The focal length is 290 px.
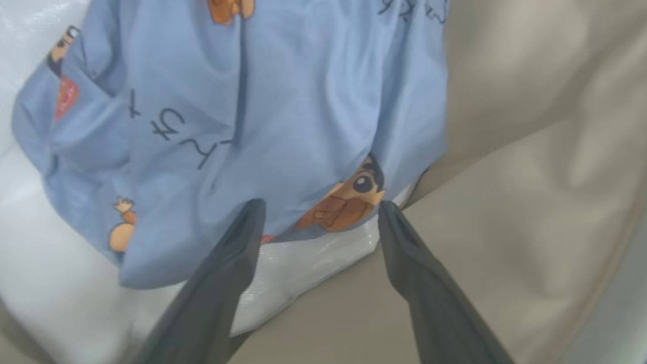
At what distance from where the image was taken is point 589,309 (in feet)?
0.32

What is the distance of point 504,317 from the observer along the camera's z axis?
0.12m

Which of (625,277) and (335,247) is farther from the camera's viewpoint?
(335,247)

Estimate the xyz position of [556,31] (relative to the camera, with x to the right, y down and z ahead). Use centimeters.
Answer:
(10.4, -6.7, 11.8)

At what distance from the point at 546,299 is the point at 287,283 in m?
0.14

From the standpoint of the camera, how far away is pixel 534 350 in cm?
10.4

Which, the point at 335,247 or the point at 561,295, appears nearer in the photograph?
the point at 561,295

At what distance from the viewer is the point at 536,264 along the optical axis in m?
0.12

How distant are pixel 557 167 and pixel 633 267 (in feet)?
0.15

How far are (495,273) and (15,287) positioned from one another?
233 millimetres

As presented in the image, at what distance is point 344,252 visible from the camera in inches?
7.59

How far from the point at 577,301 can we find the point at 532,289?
1.6cm

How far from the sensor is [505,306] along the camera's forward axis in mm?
118

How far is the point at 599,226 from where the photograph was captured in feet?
0.34

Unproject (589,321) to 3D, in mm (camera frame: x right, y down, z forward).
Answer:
(94, 49, 95)

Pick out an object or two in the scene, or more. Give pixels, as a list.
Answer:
- white padding [47, 253]
- clothes [239, 90]

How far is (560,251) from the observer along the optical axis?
112mm
